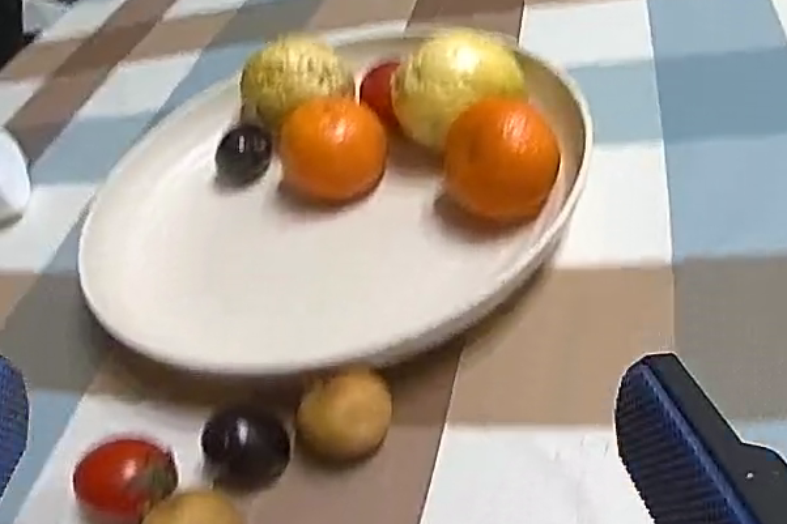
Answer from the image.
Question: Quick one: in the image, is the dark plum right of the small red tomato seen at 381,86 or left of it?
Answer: left

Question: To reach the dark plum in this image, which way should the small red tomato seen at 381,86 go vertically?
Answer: down

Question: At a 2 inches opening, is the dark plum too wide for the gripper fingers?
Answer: no

